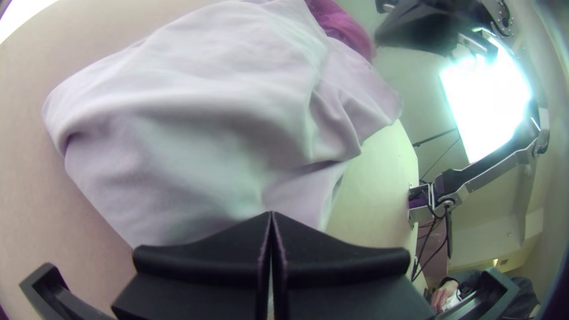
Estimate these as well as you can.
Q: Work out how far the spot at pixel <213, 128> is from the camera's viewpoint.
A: 8.4 cm
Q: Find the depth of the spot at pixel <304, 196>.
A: 13.3 cm
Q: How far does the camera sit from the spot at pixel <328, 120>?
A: 14.8 cm
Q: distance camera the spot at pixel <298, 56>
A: 12.6 cm
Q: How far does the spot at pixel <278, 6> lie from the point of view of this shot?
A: 17.4 cm
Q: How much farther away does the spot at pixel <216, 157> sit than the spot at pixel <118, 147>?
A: 2.5 cm
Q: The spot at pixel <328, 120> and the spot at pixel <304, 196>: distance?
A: 6.0 cm
